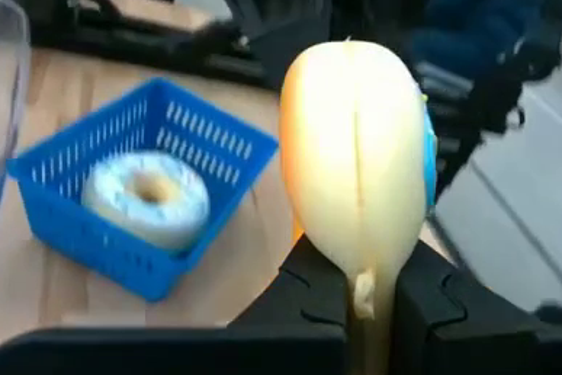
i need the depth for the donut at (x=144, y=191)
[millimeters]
The donut at (x=144, y=191) sits about 314 mm away.

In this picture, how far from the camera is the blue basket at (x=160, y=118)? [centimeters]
It's 37.5 cm away.

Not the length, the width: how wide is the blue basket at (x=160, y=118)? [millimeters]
Something like 114 mm.

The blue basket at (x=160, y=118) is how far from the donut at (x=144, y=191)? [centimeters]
Just about 8.1 cm.

